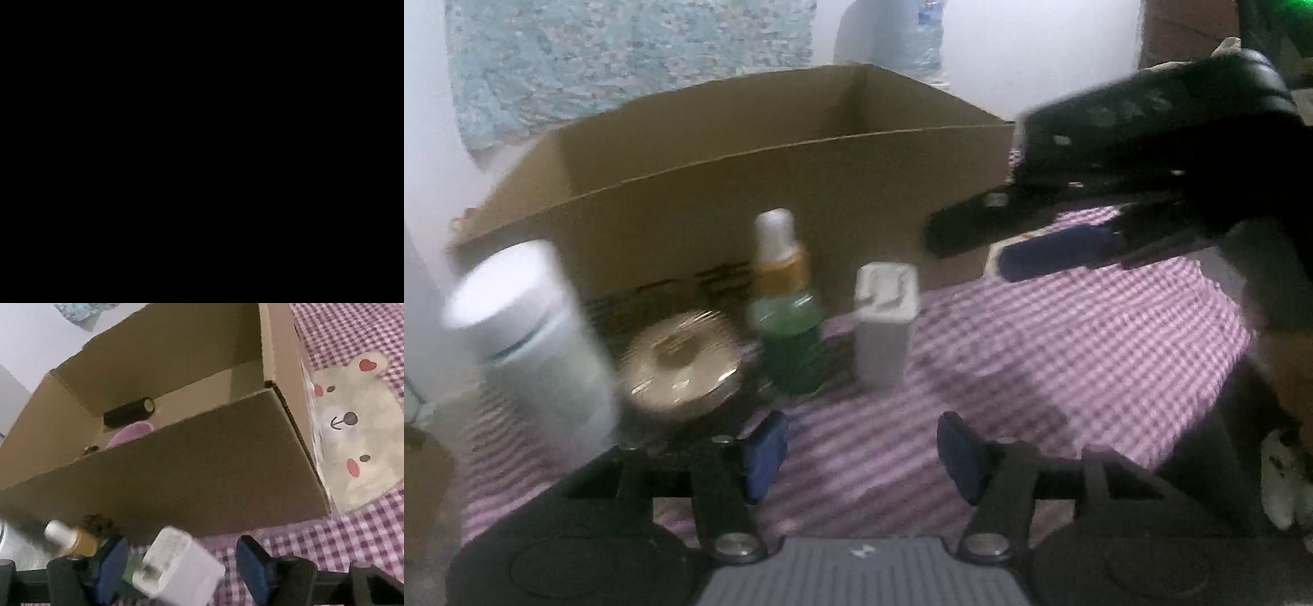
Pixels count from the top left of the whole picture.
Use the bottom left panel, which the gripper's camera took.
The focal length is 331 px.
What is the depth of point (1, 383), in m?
1.03
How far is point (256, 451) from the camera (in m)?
0.16
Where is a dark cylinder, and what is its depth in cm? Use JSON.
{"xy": [129, 413], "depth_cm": 40.2}
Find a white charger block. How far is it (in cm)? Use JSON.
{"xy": [182, 571], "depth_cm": 18.6}
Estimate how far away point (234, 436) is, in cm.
15.1
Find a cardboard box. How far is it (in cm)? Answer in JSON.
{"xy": [158, 477], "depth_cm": 18.5}
